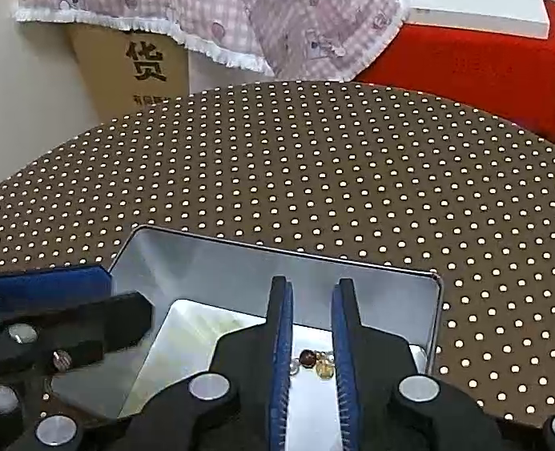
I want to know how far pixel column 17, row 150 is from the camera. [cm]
101.9cm
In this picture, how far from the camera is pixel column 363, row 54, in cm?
119.0cm
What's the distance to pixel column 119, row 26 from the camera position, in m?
0.948m
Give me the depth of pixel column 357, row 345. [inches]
3.8in
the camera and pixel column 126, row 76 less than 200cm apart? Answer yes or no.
yes
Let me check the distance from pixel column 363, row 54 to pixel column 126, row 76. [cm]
59.2cm
